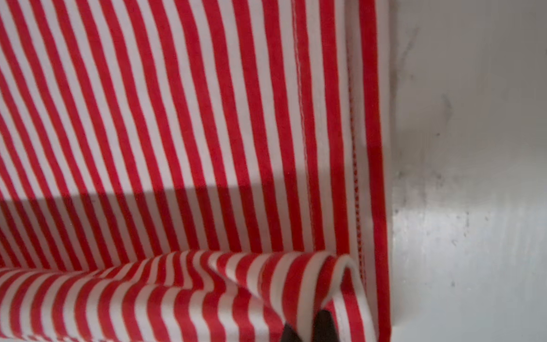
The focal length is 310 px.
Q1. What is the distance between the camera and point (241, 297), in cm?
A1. 12 centimeters.

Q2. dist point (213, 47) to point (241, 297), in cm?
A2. 8 centimeters.

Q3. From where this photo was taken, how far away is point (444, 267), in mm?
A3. 117 millimeters.

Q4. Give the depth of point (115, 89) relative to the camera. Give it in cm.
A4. 12 centimeters.

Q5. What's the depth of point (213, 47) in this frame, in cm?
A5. 10 centimeters.

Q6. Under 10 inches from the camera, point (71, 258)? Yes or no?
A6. Yes.

